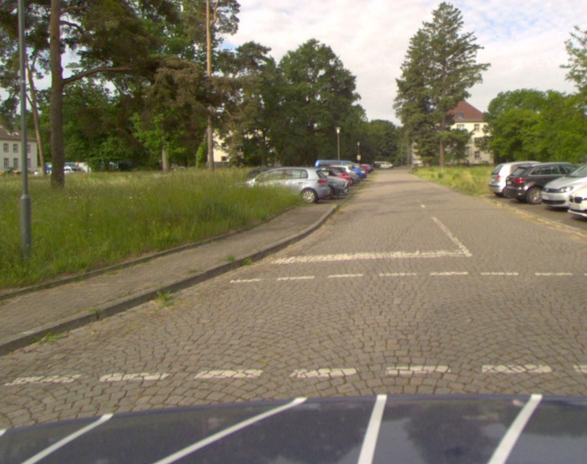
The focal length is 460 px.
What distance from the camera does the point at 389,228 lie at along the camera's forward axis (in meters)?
11.5

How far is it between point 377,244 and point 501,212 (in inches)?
272

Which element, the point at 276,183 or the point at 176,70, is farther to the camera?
the point at 176,70

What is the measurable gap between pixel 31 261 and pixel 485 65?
78491 millimetres

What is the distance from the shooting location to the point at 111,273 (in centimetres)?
756

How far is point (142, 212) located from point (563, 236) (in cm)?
931

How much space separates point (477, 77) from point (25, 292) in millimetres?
75069

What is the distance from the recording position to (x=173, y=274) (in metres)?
7.66

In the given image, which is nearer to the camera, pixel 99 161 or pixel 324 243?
pixel 324 243

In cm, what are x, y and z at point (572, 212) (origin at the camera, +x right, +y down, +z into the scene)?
(697, -42, 1037)

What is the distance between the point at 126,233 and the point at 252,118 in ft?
202

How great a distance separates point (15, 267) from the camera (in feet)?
22.6

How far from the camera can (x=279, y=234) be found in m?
11.1

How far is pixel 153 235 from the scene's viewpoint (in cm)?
880

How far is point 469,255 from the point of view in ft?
25.3

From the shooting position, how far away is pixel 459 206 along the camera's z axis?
15.7 metres

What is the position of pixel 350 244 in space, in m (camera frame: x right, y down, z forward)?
(1.25, 0.27, 9.70)

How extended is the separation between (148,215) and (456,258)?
636cm

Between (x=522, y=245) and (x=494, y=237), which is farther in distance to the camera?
(x=494, y=237)

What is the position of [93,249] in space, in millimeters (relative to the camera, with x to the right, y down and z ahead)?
(-2943, 205, 7870)

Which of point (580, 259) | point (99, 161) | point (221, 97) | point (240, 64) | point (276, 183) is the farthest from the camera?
point (99, 161)

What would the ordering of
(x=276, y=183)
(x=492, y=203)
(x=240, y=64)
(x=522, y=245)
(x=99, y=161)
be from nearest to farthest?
1. (x=522, y=245)
2. (x=276, y=183)
3. (x=492, y=203)
4. (x=240, y=64)
5. (x=99, y=161)

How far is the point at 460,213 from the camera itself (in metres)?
13.8
